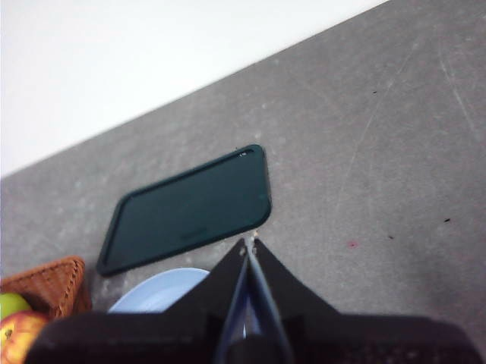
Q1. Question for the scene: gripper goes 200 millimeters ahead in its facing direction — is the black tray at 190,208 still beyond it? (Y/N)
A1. Y

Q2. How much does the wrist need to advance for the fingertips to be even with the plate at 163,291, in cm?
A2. 21 centimeters more.

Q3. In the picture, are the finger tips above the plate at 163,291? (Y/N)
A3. Y.

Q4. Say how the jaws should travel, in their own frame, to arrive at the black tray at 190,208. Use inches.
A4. You'd move 3 inches to the left, 6 inches down and 13 inches forward.

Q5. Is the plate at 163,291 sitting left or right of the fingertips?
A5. I'd say left.

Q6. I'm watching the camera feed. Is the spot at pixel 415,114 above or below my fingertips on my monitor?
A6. In the image, the spot at pixel 415,114 is above the fingertips.

